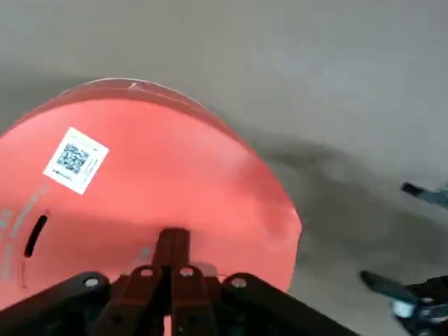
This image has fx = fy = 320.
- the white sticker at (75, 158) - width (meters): 0.020
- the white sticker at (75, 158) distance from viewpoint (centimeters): 14.5
